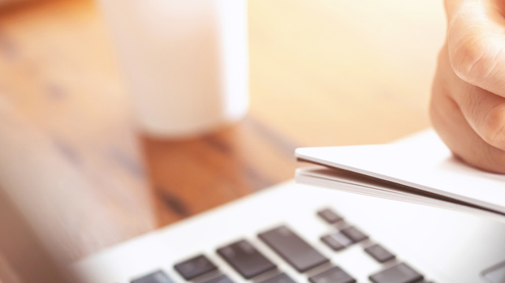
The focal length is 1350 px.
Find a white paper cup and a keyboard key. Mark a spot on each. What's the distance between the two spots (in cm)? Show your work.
White paper cup: pixel (173, 6), depth ≈ 64.0 cm
Keyboard key: pixel (293, 249), depth ≈ 53.5 cm
Offset in the image plane ≈ 12.1 cm
Depth offset = 64.0 − 53.5 = 10.5 cm
Distance = √(offset in the image plane² + depth offset²) = √(12.1² + 10.5²) = 16.0 cm
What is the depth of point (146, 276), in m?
0.522
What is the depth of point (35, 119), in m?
0.692
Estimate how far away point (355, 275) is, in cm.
52.0
